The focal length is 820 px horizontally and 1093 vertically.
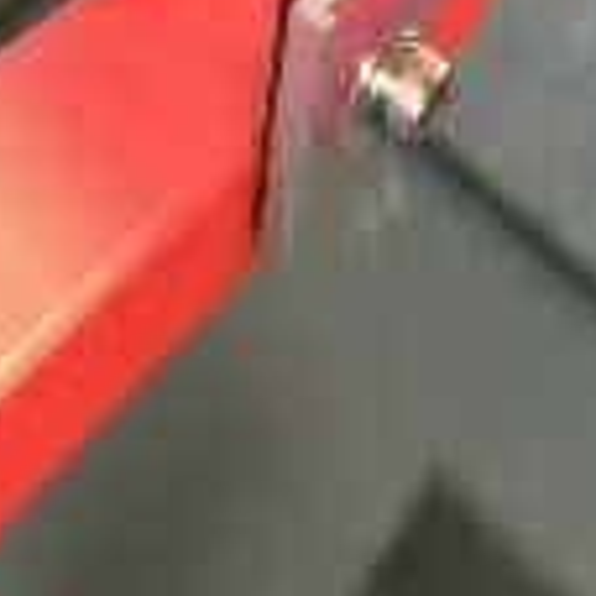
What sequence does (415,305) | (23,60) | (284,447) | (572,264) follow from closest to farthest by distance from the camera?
1. (23,60)
2. (284,447)
3. (415,305)
4. (572,264)

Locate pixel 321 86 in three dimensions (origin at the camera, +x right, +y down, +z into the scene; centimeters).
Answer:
(0.3, -2.3, 11.8)

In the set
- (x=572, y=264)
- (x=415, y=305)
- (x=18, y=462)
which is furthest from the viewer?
(x=572, y=264)

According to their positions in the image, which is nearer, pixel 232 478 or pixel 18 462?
pixel 18 462

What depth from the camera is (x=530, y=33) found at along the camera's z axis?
36.9cm

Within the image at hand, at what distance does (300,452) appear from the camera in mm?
311

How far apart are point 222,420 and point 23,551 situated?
8.2 centimetres

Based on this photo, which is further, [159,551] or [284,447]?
[284,447]

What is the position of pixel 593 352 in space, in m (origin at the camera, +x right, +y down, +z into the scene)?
(0.118, 0.017, 0.360)

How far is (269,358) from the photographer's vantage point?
0.33m

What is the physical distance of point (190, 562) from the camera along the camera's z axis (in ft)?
0.93

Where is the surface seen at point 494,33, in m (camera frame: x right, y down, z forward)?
(0.083, -0.086, 0.373)

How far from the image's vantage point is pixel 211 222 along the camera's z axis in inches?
5.26

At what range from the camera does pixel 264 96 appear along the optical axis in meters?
0.14

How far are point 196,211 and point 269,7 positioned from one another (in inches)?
1.60

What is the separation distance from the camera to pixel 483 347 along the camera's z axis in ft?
1.15

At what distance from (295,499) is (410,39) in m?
0.20

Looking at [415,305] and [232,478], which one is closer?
[232,478]

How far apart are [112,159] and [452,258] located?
0.26 meters

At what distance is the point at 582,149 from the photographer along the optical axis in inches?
14.37

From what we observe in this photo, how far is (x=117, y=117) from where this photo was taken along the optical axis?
0.13 meters

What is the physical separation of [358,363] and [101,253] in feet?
0.73

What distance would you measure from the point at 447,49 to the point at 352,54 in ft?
0.24
